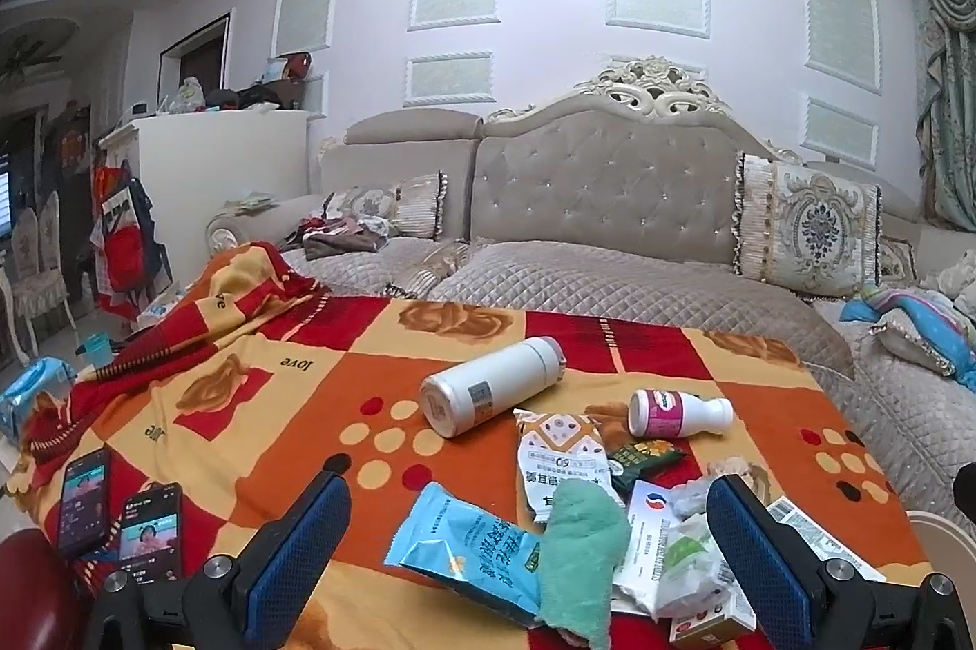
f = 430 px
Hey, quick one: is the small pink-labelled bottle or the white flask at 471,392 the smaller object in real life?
small pink-labelled bottle
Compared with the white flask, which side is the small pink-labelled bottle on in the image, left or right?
right
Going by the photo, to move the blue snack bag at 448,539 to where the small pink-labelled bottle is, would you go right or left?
right
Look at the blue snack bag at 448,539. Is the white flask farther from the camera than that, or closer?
farther
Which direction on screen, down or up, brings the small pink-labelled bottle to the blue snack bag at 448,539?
down
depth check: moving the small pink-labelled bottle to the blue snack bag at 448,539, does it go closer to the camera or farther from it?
closer
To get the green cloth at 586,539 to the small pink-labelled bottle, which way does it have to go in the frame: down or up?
up
